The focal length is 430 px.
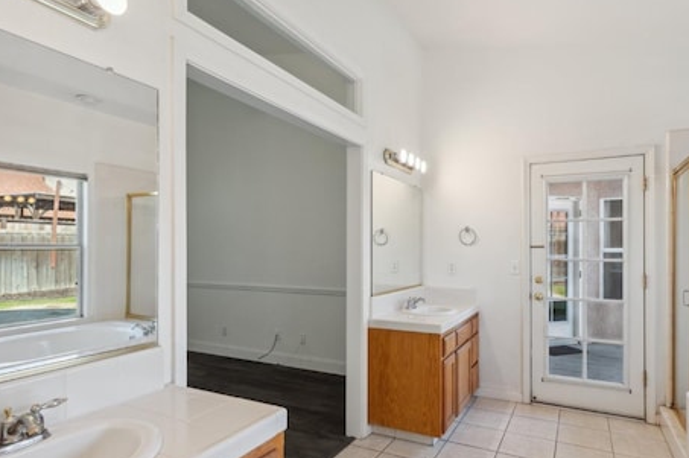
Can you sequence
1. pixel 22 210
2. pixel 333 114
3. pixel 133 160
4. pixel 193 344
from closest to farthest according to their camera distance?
pixel 22 210, pixel 133 160, pixel 333 114, pixel 193 344

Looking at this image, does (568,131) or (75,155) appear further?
(568,131)

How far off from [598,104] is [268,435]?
11.3 ft

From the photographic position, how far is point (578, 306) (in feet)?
10.7

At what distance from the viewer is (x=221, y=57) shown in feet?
6.08

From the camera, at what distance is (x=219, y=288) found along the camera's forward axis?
4978 millimetres

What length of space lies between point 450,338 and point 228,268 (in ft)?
9.62

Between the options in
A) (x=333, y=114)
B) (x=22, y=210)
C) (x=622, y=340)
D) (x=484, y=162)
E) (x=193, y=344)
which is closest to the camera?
(x=22, y=210)

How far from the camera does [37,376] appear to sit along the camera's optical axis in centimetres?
119

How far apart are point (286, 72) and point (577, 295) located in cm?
275

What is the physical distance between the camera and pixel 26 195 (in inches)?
50.4

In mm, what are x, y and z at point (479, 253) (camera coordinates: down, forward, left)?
(219, 3623, -1190)

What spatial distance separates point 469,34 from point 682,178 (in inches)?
76.3

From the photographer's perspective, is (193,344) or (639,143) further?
(193,344)

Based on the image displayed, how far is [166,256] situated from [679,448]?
3.02 meters

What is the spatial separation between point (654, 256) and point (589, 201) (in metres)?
0.62

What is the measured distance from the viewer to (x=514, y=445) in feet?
8.78

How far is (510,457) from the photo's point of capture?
2.52m

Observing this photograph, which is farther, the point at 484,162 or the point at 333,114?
the point at 484,162

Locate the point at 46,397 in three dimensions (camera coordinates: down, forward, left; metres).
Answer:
(0.47, 1.20, 0.81)

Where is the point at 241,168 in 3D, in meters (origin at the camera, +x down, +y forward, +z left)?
(-0.66, 4.84, 1.12)

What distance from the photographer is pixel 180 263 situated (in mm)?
1635

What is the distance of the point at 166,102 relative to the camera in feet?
5.33
